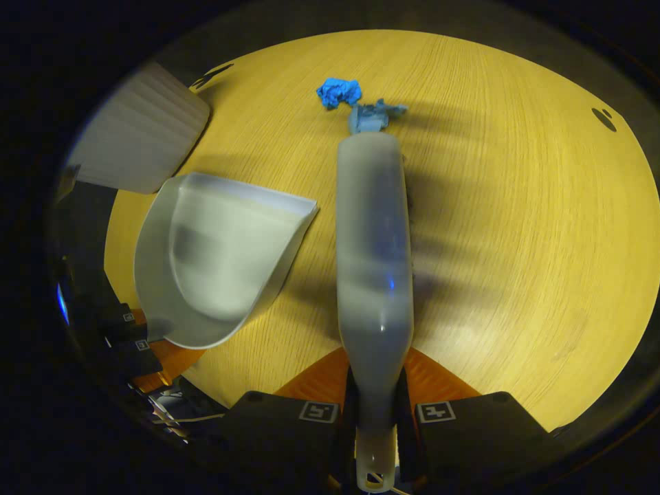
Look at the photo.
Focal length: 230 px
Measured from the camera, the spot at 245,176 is 16.9 cm away.
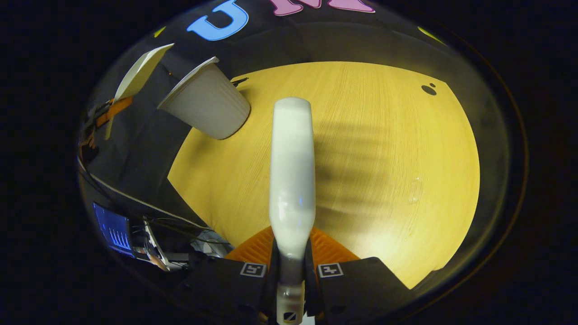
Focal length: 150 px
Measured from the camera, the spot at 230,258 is 7.2 cm away.
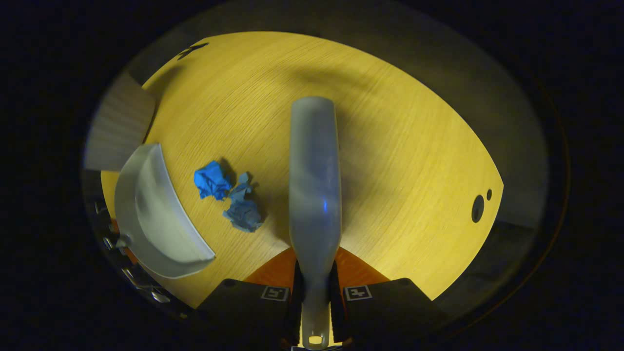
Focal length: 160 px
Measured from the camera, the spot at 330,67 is 13.9 cm away.
